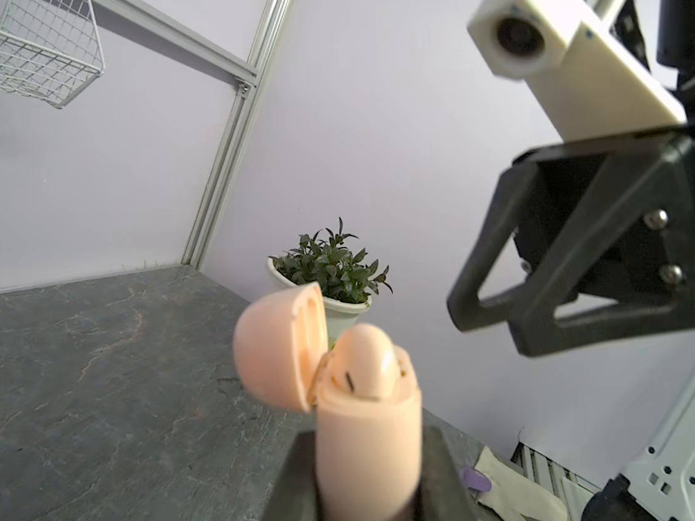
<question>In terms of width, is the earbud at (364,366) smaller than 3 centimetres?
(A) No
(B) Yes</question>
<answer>(B) Yes</answer>
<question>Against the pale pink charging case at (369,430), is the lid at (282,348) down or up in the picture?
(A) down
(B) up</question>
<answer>(B) up</answer>
